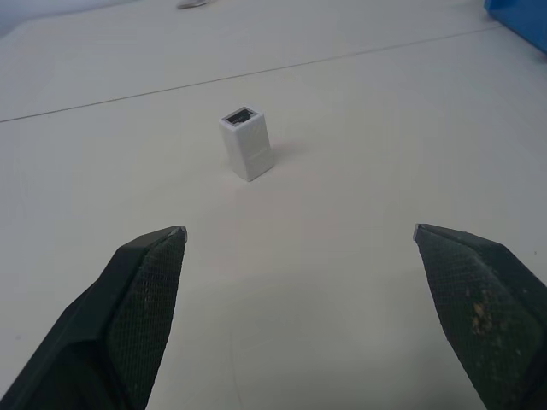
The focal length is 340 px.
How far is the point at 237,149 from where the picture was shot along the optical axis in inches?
7.26

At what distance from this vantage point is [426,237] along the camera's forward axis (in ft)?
0.309

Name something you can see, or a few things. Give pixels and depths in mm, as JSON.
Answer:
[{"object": "coupler", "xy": [246, 142], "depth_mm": 183}]

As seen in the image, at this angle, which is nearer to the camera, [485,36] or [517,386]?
[517,386]

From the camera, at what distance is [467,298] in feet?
0.242

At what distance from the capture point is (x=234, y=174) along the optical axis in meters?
0.206

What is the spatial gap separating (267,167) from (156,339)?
0.138m

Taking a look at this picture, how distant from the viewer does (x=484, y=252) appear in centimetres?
7.2

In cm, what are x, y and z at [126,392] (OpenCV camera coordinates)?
(-2.7, 3.5, 6.2)

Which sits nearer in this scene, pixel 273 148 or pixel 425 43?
pixel 273 148

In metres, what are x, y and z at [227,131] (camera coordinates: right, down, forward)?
(-0.025, -0.040, 0.181)

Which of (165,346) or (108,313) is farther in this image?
(165,346)

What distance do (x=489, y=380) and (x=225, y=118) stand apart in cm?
15.8

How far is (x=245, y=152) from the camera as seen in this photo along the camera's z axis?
0.185 meters

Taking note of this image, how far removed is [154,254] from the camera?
7.7 centimetres

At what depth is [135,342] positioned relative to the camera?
66 millimetres

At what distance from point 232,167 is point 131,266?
5.69 inches

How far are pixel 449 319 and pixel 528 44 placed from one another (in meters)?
0.285
